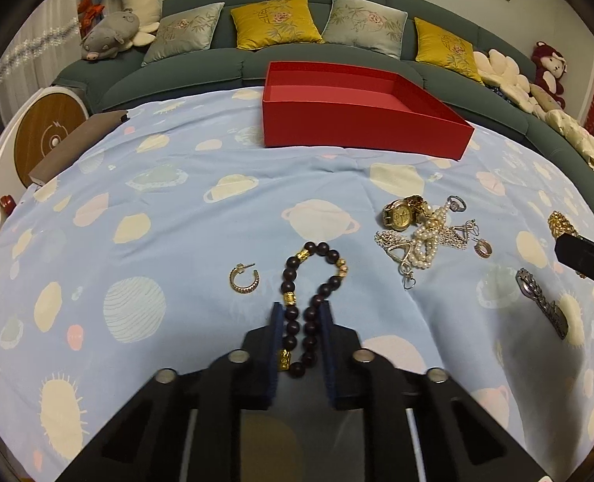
1. Tell me the distance from the camera to the spot at pixel (243, 391). Report lengths in inches.
2.5 inches.
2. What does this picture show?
A black gripper is positioned at a dark beaded bracelet among other jewelry on a blue patterned cloth, with a red box and a green sofa behind.
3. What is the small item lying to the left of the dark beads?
A gold-colored hoop earring
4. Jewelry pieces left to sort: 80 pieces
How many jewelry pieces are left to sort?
There are 80 pieces left to sort.
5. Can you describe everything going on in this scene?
Several pieces of jewelry, including a dark beaded bracelet, a hoop earring and a tangled pile with pearls and a watch, are spread on a light blue patterned cloth near a red box. Black gripper jaws reach in from the bottom, around the beaded bracelet. Behind the cloth is a green sofa with cushions and plush toys.
6. Check which of the spot at pixel (366, 49) and the red box at (361, 125) is farther from the camera.
The spot at pixel (366, 49).
